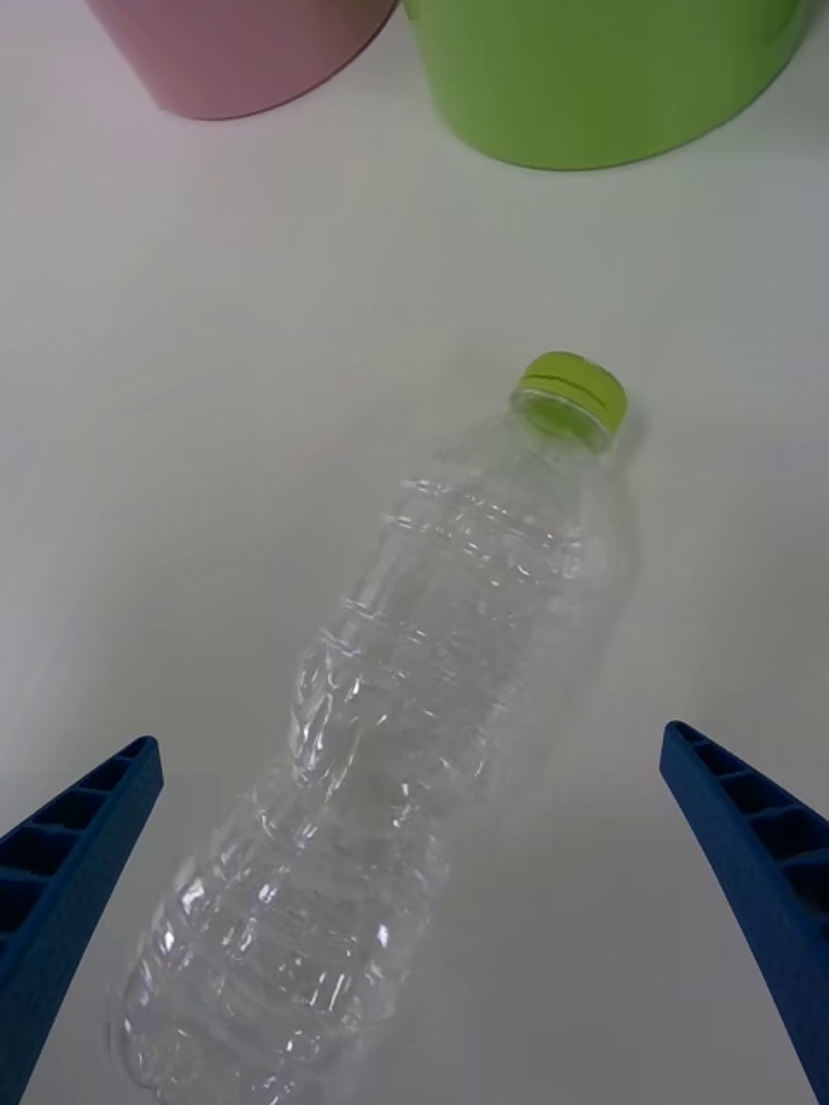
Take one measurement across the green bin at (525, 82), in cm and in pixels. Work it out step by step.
True size ≈ 12.4 cm
Opposite edges: (432, 84), (767, 84)
Size in pixels = 767 - 432 = 335 px
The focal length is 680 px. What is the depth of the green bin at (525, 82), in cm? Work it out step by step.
Depth = focal length · true size / size in pixels = 680 · 12.4 / 335 = 25.2 cm
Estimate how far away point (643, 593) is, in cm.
20.6
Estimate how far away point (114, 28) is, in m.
0.299
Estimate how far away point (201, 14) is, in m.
0.280
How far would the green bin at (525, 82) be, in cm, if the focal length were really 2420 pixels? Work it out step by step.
Depth = focal length · true size / size in pixels = 2420 · 12.4 / 335 = 89.6 cm
